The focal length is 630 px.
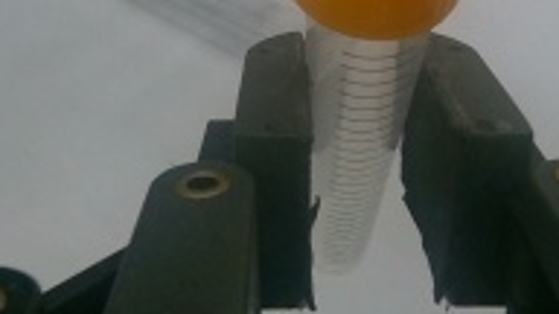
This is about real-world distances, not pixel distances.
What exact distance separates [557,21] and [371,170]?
21.5 cm

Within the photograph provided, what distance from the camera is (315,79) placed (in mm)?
84

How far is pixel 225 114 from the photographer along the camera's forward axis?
0.848ft

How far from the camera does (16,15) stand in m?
0.30

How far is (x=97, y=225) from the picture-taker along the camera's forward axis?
0.24 meters

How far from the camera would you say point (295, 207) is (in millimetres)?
79

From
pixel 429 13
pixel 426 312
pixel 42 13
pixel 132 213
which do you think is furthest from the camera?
pixel 42 13

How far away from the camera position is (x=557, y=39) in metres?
0.27

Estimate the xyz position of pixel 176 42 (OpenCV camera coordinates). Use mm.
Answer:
(-46, -52, 281)

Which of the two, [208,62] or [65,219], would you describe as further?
[208,62]

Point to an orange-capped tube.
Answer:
(365, 53)

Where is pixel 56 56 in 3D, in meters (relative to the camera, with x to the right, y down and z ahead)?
(-0.098, -0.045, 0.282)

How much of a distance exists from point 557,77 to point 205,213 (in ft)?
0.74

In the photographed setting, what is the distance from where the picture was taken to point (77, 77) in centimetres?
27.5

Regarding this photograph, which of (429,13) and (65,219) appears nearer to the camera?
(429,13)

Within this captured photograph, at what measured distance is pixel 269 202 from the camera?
0.260ft

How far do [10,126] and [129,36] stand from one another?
63mm

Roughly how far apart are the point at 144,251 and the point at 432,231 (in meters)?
0.04
